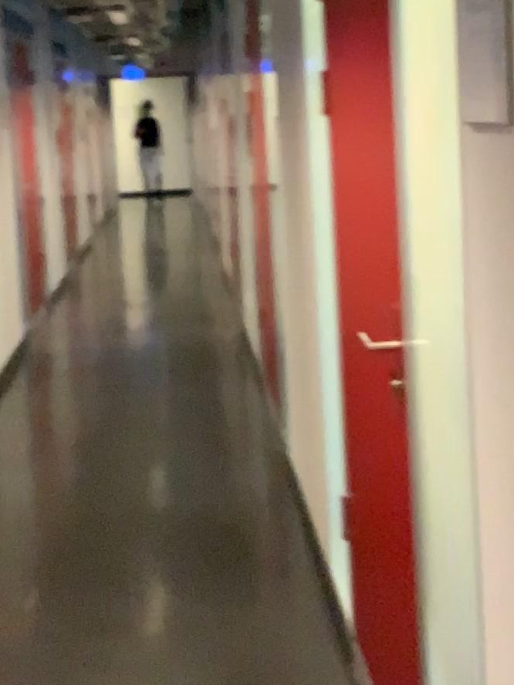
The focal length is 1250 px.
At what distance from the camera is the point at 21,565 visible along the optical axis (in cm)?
437

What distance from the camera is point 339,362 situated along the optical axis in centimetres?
322

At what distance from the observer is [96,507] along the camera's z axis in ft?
16.1

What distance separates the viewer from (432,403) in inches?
80.7

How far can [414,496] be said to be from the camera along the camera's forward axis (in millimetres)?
2188

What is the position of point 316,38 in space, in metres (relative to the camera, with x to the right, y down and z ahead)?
(0.14, -0.68, 2.74)

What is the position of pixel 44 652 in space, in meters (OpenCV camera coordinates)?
(-0.61, 0.89, 3.72)

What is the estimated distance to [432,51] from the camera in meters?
1.83

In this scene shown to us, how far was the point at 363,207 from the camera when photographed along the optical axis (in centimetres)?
299

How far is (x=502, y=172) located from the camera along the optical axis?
158 cm

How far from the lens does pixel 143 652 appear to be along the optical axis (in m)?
3.67
